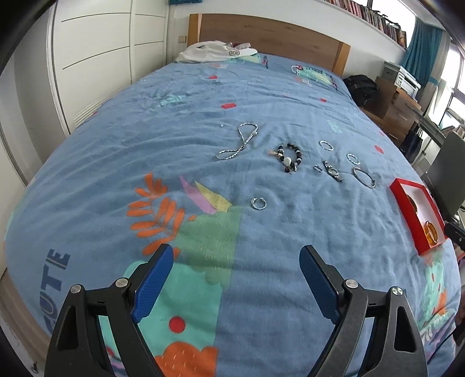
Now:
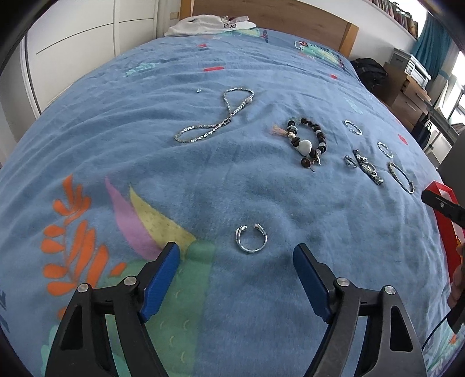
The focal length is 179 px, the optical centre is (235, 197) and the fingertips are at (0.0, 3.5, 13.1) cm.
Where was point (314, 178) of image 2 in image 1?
[291, 177]
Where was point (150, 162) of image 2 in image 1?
[206, 169]
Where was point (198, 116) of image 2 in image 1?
[225, 143]
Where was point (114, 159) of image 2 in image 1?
[182, 166]
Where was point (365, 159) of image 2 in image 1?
[331, 166]
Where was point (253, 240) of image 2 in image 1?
[259, 204]
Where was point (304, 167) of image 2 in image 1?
[286, 172]
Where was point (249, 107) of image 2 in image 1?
[255, 138]
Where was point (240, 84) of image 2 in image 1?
[248, 119]
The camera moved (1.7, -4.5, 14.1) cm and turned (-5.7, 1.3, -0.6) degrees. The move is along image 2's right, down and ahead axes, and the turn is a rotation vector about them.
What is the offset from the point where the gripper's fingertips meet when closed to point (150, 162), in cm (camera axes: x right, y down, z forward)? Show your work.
Match in image 1: (206, 169)
Lens distortion: too large to triangulate
Depth ≈ 14.0 cm
Right of the camera ≈ -7.4 cm
Down from the camera ≈ -3.0 cm
Offset = (right, down, depth) − fingertips = (-7.4, -3.0, 14.0) − (0.0, 3.5, 13.1) = (-7.4, -6.5, 0.9) cm
Is that point where the fingertips would close? no
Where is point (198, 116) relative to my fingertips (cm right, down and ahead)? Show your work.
Match in image 1: (225, 143)
Lens distortion: too large to triangulate
Depth ≈ 18.7 cm
Right of the camera ≈ -4.3 cm
Down from the camera ≈ -9.4 cm
Offset = (right, down, depth) − fingertips = (-4.3, -9.4, 18.7) − (0.0, 3.5, 13.1) = (-4.3, -12.9, 5.6) cm
Is that point where the fingertips would close? no
